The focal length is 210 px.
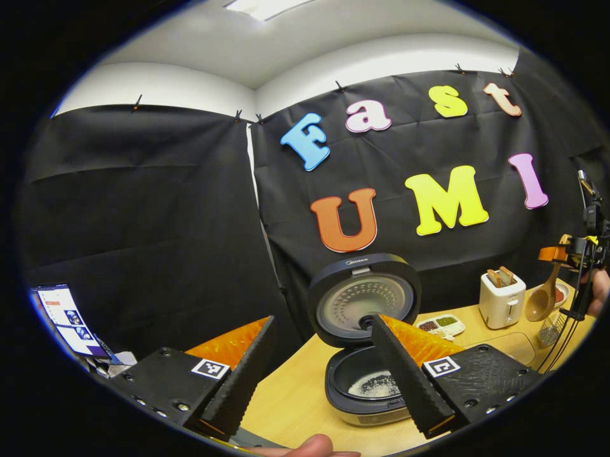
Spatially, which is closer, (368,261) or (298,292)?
(368,261)

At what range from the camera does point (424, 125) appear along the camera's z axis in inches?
27.81

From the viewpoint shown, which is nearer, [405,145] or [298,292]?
[405,145]

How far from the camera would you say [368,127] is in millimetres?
854

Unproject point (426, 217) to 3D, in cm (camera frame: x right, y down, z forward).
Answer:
(49.9, -5.4, 72.9)

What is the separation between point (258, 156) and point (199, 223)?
57.3cm

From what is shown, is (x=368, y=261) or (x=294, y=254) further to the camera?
(x=294, y=254)

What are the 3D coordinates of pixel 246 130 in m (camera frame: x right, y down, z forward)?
(-0.376, -0.682, 1.087)

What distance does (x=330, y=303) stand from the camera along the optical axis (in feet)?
1.13

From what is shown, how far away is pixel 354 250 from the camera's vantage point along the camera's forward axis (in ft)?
2.95

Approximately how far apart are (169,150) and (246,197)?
19.64 inches

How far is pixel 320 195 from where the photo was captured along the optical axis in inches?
38.15

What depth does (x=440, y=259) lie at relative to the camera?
68.2cm

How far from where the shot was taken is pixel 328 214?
3.122ft

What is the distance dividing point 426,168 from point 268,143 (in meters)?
0.87

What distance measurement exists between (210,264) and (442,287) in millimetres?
992

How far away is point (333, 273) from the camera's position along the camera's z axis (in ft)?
1.03

